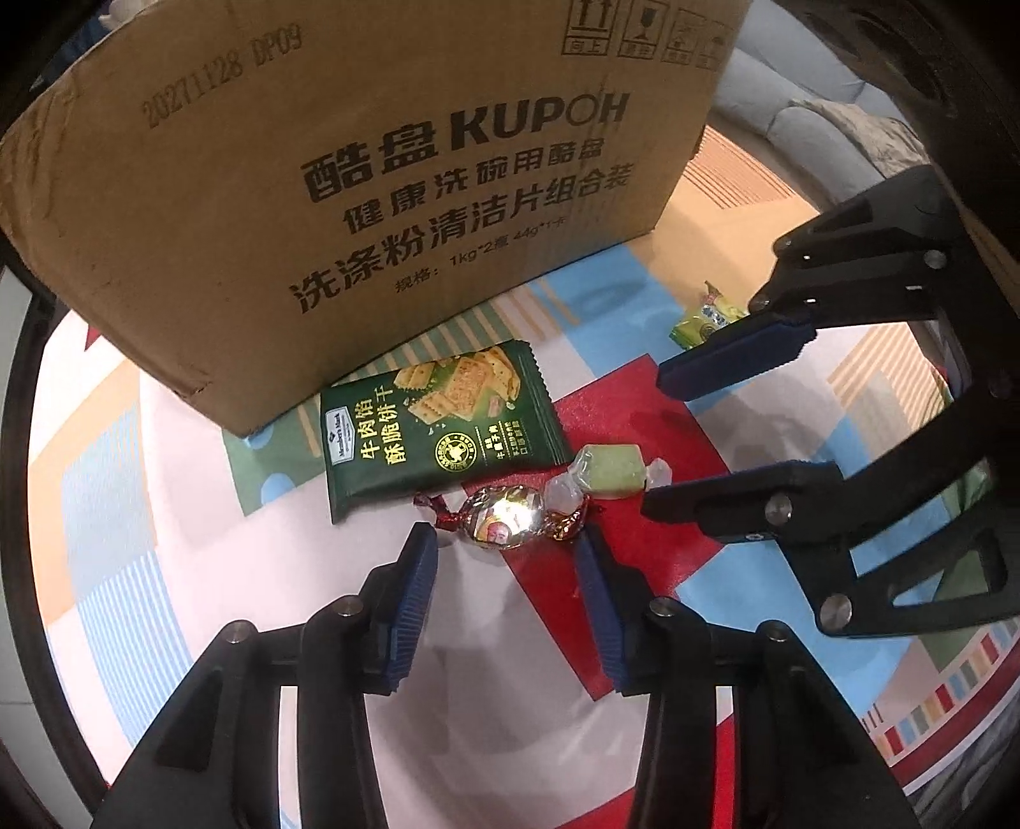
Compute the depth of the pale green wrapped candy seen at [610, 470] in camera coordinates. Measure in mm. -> approx. 133 mm
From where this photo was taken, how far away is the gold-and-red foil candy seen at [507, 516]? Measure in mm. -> approx. 123 mm
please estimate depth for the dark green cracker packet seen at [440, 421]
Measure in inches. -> approx. 5.3 in
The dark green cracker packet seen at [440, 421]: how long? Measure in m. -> approx. 0.085 m
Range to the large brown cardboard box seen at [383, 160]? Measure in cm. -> approx. 7.5 cm
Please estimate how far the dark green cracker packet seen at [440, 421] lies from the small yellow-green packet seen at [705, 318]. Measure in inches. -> approx. 4.9 in
